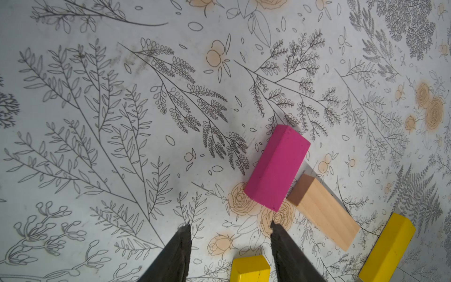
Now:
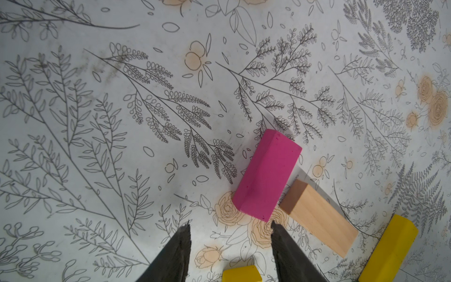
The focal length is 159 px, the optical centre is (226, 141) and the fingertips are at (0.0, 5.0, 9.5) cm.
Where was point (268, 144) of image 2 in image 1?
[279, 138]
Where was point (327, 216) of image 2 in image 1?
[332, 210]
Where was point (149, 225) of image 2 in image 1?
[167, 210]
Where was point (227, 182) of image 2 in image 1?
[240, 173]
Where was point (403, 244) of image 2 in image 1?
[401, 241]
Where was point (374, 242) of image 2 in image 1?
[373, 239]
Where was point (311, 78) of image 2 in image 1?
[319, 79]
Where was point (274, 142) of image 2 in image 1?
[285, 137]
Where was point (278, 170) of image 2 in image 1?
[287, 164]
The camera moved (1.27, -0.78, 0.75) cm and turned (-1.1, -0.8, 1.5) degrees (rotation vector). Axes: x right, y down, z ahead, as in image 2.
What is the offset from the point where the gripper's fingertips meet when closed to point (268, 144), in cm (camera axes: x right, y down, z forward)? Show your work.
In image 1: (279, 138)
Lens distortion: small
With the camera's turn undone = (279, 138) rotated by (1.1, 0.8, -1.5) degrees = (281, 134)
Shift in x = 281 - 268 = 13 px
Pixels from centre = 281 - 226 = 55 px
Depth = (focal length * move right - pixels from centre * move ahead) / shift = (159 * 1.27 - 55 * 0.75) / 13 = (201.93 - 41.25) / 13 = 160.68 / 13 = 12.4 cm
Right of the camera = (x - centre x) * depth / focal length = (268 - 226) * 12.4 / 159 = 3.3 cm
Down from the camera = (y - centre y) * depth / focal length = (144 - 141) * 12.4 / 159 = 0.2 cm
From the fingertips = (right, down, depth) - fingertips = (3.3, 0.2, 12.4) - (0.0, 5.0, 9.5) = (3.3, -4.8, 2.9) cm
Between the fingers? no
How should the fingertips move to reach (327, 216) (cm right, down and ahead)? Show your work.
In image 1: (332, 210)
Lens distortion: small
With the camera's turn undone = (332, 210) rotated by (1.1, 0.8, -1.5) degrees = (336, 204)
Shift in y = 204 - 216 = -12 px
Pixels from centre = 204 - 141 = 63 px
Depth = (focal length * move down - pixels from centre * move ahead) / shift = (159 * (-0.78) - 63 * 0.75) / (-12) = (-124.02 - 47.25) / (-12) = -171.27 / (-12) = 14.3 cm
Right of the camera ≈ 9.1 cm
Down from the camera ≈ 6.3 cm
From the fingertips = (right, down, depth) - fingertips = (9.1, 6.3, 14.3) - (0.0, 5.0, 9.5) = (9.1, 1.3, 4.8) cm
Between the fingers? no
